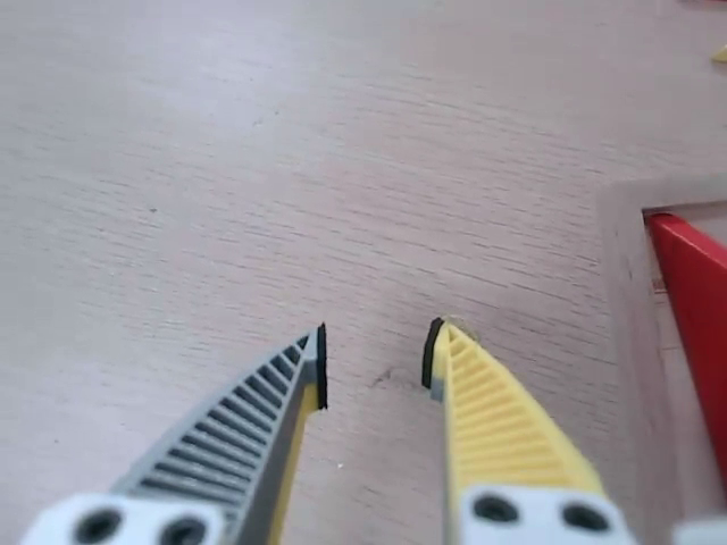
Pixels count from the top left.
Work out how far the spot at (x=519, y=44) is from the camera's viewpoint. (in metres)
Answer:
0.174
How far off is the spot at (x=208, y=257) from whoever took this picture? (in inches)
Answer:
6.6
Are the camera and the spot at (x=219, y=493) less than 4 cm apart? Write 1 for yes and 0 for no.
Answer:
0
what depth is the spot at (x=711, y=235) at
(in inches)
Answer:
6.5
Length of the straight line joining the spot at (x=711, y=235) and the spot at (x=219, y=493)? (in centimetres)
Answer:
16.6
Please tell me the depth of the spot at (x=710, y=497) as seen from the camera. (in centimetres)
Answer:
15.7
